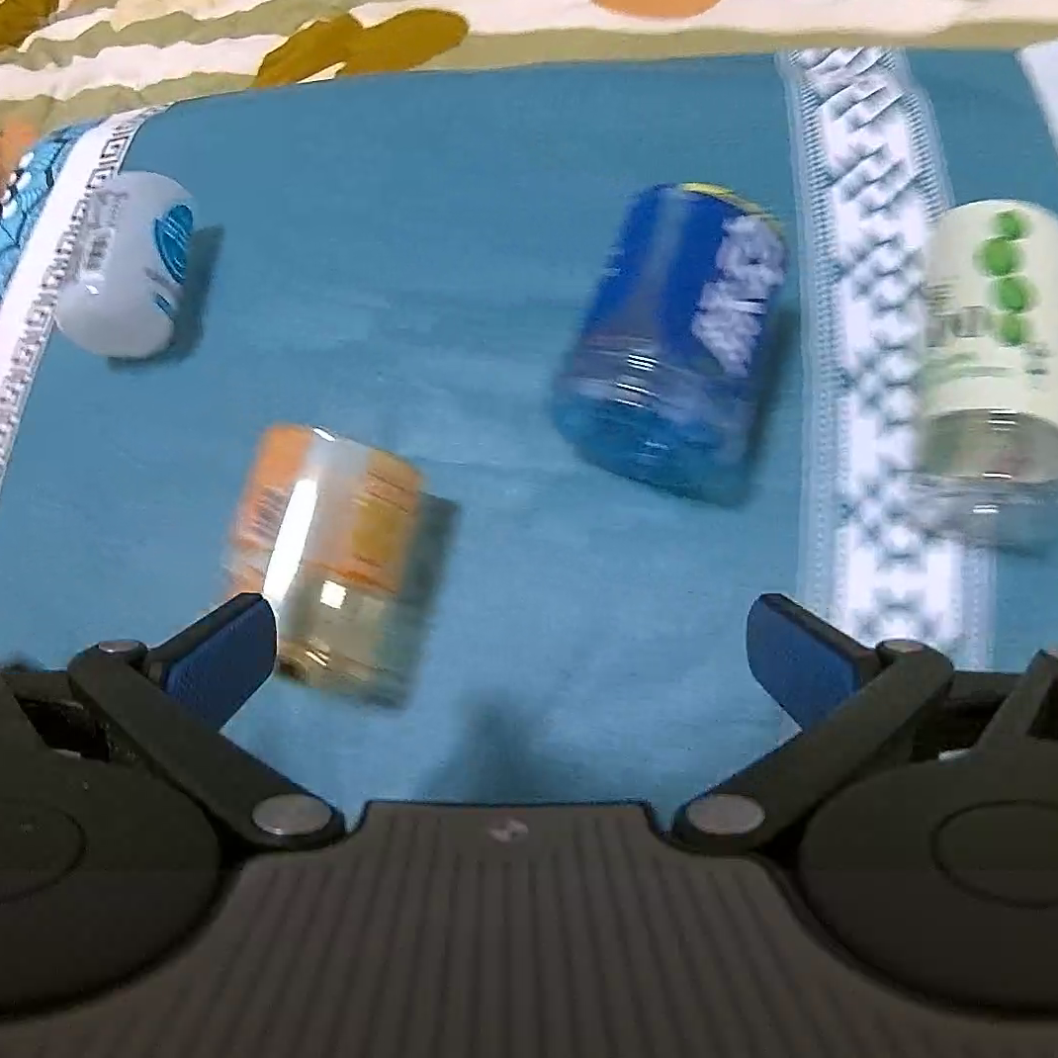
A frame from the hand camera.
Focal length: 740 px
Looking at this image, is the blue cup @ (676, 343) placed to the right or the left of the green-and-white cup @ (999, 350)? Left
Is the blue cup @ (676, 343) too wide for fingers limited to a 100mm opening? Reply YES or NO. NO
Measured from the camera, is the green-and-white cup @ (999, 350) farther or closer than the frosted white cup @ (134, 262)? Closer
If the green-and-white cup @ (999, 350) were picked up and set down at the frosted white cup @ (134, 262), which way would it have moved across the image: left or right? Left
